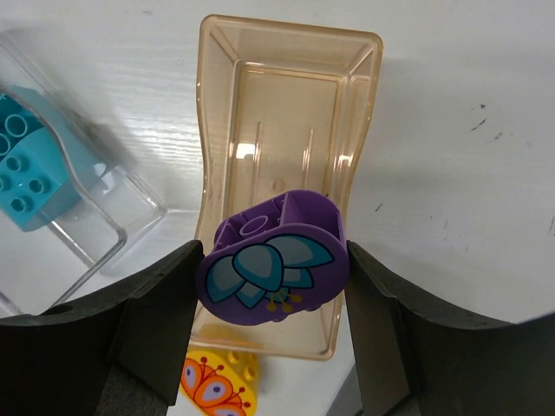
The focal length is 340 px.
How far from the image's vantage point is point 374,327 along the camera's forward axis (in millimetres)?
95

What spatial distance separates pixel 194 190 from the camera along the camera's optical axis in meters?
0.23

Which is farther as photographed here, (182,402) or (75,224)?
(182,402)

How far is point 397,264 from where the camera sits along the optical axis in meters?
0.23

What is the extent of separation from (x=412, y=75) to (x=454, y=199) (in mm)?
84

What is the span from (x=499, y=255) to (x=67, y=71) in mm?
308

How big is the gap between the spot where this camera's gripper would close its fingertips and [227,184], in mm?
88

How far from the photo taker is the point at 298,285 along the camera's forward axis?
12.4 centimetres

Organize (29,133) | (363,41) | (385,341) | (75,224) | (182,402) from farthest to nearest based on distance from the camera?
(182,402) > (75,224) > (29,133) > (363,41) > (385,341)

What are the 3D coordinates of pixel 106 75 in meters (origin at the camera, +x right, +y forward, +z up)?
(-0.113, 0.213, 0.082)

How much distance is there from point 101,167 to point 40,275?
3.67 inches

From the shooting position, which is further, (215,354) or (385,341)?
(215,354)

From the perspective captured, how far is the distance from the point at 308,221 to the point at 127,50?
16.2 centimetres

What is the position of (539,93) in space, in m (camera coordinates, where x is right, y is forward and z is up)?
(0.158, 0.209, 0.070)

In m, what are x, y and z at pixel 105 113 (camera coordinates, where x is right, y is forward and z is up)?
(-0.116, 0.217, 0.060)

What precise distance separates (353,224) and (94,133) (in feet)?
0.59

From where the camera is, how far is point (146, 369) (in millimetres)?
90

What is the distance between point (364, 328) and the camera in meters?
0.11

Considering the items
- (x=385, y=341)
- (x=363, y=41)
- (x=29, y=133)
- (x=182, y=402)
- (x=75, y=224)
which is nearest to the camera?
(x=385, y=341)

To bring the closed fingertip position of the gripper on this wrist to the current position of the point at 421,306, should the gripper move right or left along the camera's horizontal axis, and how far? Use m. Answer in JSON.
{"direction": "right", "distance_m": 0.037}

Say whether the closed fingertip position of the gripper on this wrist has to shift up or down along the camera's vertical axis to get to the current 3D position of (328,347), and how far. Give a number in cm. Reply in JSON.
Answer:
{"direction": "down", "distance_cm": 5.5}

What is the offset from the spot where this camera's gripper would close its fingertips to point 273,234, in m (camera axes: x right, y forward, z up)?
(0.002, -0.030, 0.009)

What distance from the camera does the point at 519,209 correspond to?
223 millimetres

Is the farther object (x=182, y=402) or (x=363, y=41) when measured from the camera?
(x=182, y=402)

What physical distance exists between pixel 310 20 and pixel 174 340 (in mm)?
188

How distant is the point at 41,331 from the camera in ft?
0.17

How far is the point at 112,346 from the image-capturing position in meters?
0.07
